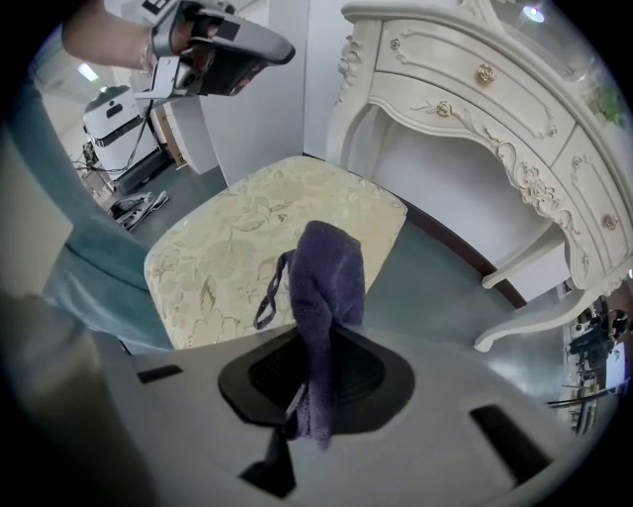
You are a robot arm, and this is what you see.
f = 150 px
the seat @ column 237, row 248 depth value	14cm.
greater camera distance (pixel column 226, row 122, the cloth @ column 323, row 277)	Pixel column 226, row 122.
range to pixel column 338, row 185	21cm.
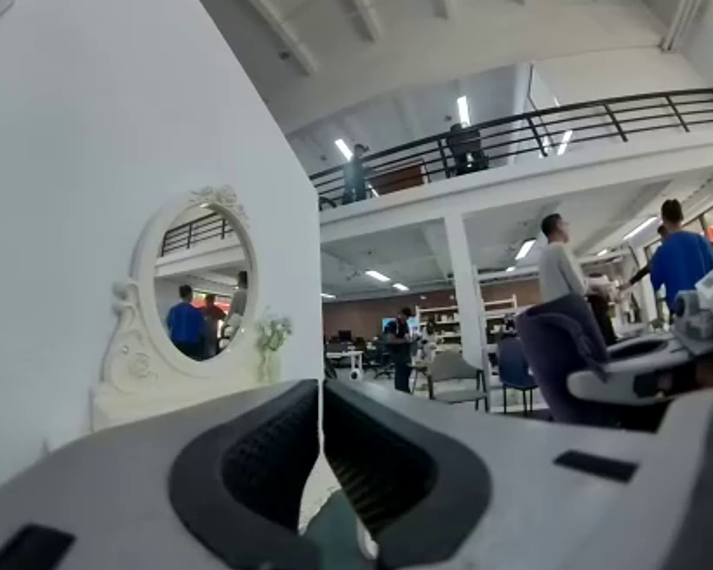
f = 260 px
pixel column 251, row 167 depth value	114cm.
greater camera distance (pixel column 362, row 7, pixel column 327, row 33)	Pixel column 327, row 33.
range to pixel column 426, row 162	357cm.
